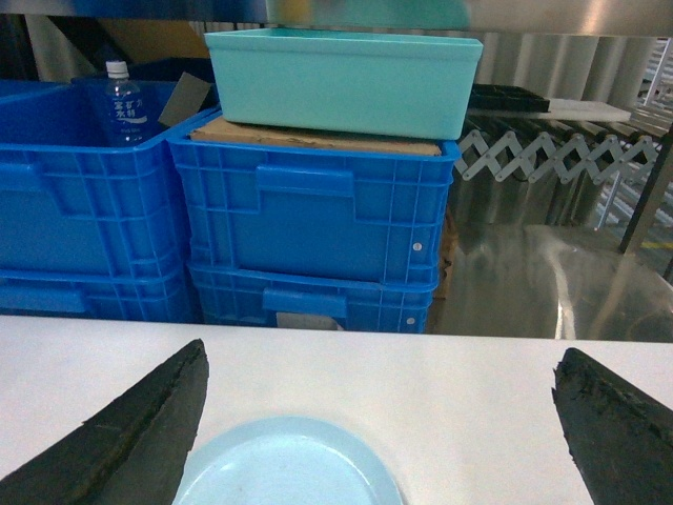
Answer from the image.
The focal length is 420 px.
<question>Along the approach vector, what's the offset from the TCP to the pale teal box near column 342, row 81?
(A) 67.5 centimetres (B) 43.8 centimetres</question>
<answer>B</answer>
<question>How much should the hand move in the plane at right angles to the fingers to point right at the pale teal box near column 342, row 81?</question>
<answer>left 1.6 centimetres; up 0.8 centimetres</answer>
